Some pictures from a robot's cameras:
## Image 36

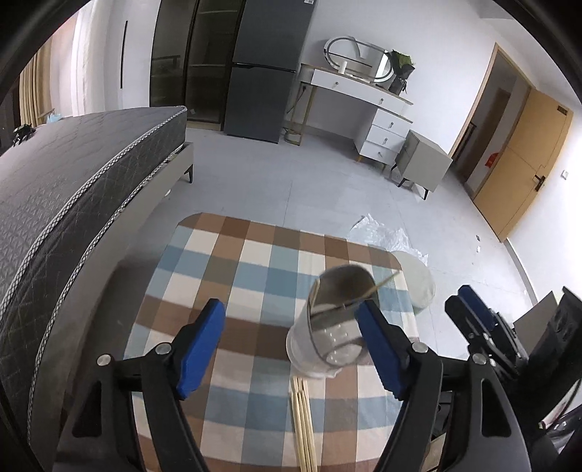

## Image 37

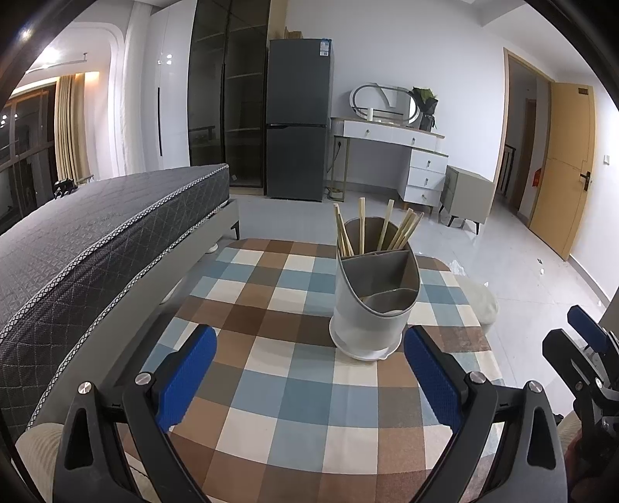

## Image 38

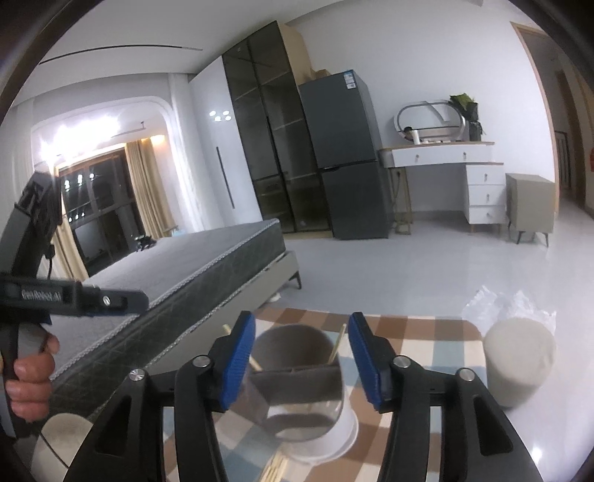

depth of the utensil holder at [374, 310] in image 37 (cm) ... 28.1
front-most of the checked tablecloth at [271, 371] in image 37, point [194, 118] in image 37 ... checked tablecloth at [271, 371] in image 37
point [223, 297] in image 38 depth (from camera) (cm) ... 91.4
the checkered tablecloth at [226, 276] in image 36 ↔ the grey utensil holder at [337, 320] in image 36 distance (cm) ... 24.0
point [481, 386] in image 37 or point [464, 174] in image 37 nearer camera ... point [481, 386] in image 37
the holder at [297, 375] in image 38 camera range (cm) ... 22.5
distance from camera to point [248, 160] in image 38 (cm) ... 217.7
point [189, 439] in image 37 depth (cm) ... 20.4
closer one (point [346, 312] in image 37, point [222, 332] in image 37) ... point [346, 312] in image 37
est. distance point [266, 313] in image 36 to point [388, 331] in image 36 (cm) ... 33.2
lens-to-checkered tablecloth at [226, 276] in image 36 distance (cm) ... 42.9
